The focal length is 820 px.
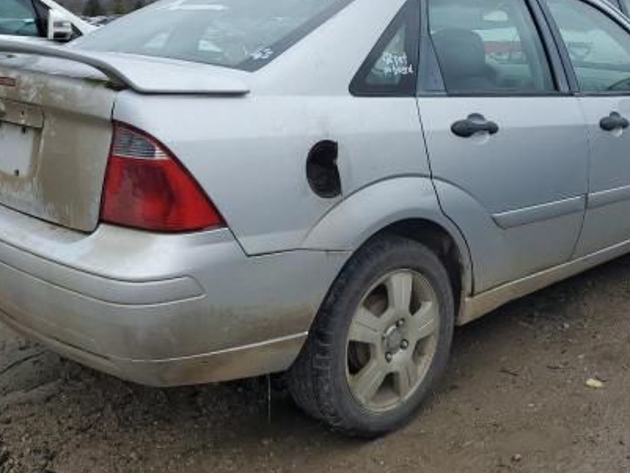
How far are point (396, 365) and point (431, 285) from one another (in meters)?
0.30

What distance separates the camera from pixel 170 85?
218 centimetres

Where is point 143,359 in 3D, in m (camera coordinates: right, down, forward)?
(-0.46, 0.33, 2.22)

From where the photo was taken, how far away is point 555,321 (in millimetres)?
3817

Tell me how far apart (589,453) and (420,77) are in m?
1.37

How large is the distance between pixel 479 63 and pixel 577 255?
3.32ft

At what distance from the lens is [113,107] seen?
7.07 feet

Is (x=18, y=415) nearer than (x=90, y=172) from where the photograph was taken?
No

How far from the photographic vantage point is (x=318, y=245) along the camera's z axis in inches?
93.8

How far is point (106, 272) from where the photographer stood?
7.07 feet

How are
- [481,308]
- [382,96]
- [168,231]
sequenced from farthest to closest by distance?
[481,308] > [382,96] > [168,231]

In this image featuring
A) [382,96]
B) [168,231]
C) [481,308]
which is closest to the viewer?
[168,231]

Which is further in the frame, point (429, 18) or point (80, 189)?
point (429, 18)

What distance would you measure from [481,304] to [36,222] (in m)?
1.61

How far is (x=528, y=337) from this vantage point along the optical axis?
3.65 metres

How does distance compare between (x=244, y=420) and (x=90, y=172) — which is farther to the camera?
(x=244, y=420)

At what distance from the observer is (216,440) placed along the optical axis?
284 centimetres

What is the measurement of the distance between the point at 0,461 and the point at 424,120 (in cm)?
177

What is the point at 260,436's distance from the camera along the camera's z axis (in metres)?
2.87

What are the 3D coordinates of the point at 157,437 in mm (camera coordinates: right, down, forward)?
(-535, 684, 2853)

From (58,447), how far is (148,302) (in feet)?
3.08

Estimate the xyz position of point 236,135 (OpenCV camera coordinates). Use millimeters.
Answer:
(-215, -275, 2234)

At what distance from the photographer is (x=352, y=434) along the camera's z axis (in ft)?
9.06
